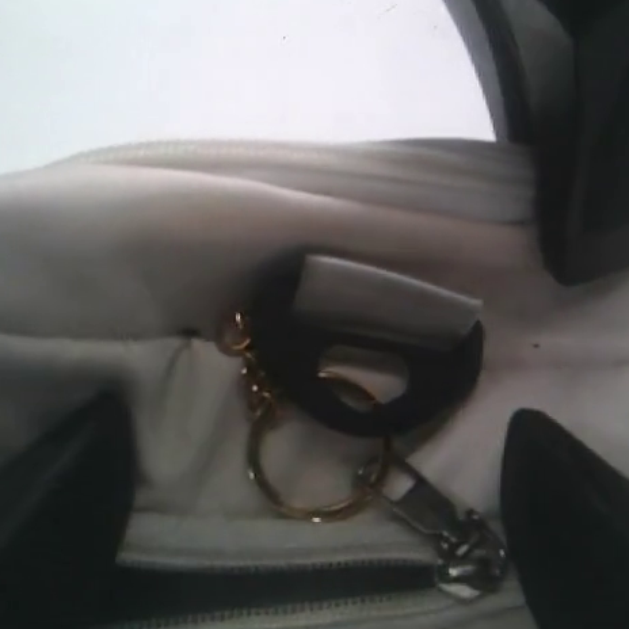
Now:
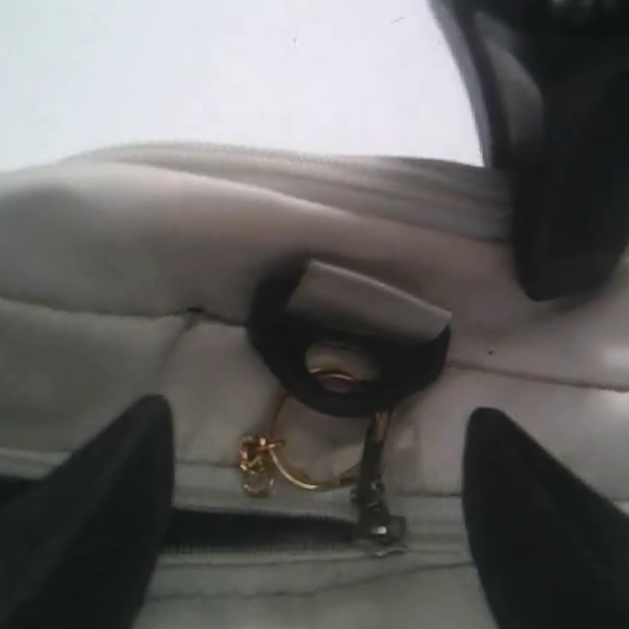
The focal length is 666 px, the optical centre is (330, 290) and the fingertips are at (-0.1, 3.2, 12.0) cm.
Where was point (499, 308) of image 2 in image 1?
[534, 295]
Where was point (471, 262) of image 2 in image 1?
[494, 248]
